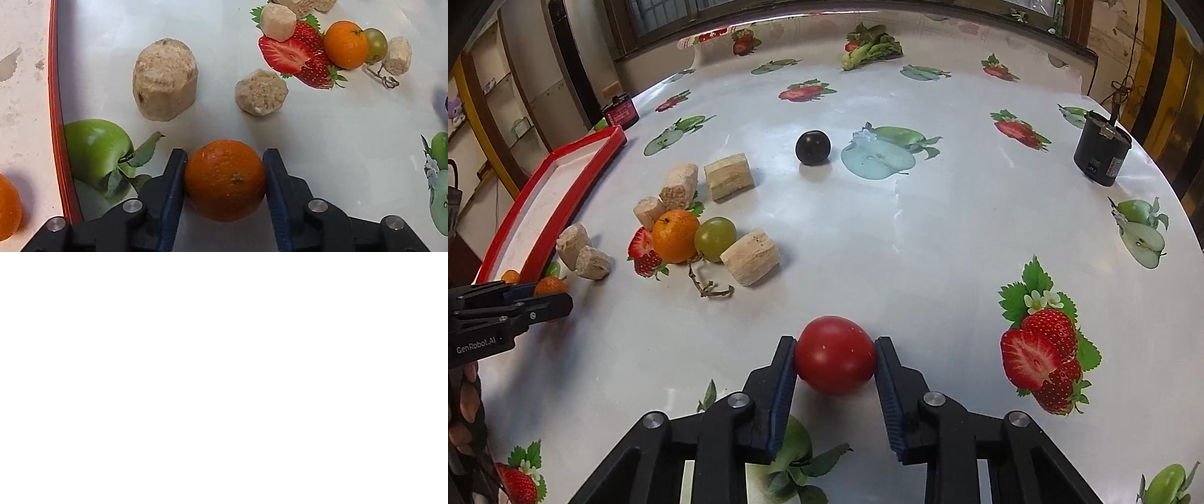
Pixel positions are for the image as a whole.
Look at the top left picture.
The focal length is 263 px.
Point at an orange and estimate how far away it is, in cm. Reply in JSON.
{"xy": [225, 185], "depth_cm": 9.6}
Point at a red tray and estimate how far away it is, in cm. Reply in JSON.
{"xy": [25, 47], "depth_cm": 14.0}
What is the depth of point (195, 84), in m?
0.135
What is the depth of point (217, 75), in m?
0.159
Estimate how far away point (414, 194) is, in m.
0.139
